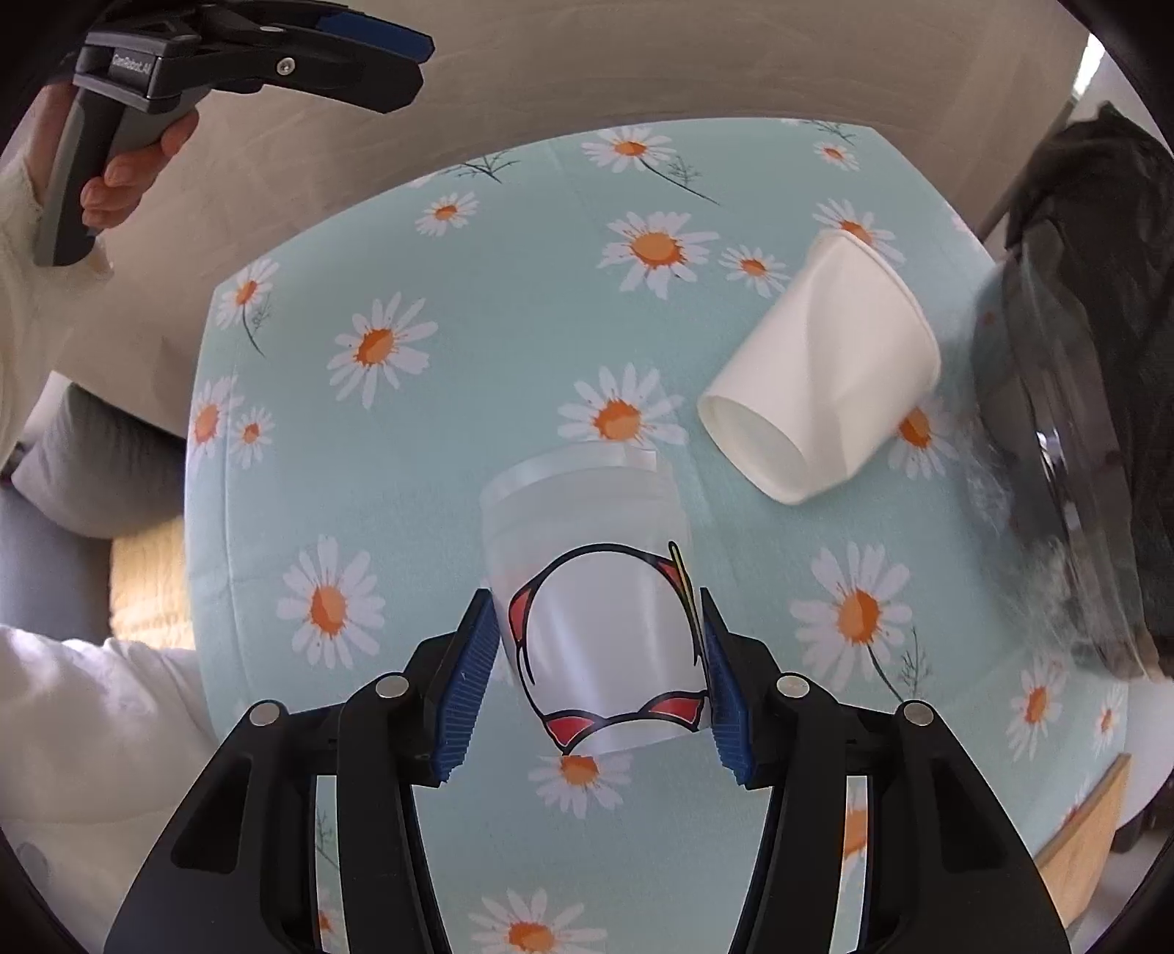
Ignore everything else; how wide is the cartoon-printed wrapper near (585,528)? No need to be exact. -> Roughly 0.04 m.
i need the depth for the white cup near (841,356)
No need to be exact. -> Roughly 0.14 m.
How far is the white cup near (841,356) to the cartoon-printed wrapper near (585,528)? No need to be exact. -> Roughly 0.11 m.
